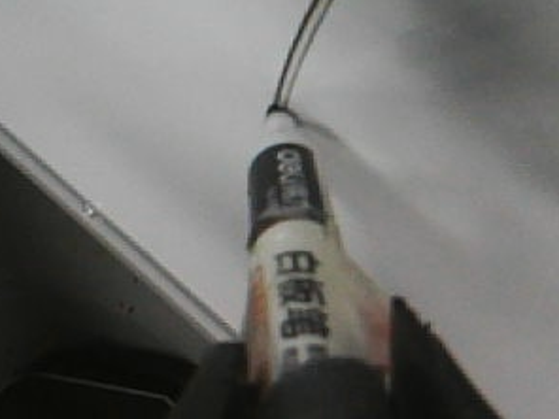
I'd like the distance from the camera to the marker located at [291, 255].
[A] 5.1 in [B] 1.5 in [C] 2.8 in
A
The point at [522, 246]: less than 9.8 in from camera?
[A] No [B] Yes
B
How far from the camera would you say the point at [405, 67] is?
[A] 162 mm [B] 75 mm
A
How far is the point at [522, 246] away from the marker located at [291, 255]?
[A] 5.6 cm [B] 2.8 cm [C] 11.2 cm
A
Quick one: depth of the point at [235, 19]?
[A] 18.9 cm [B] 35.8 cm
A
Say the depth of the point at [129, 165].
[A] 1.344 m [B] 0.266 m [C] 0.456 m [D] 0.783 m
B
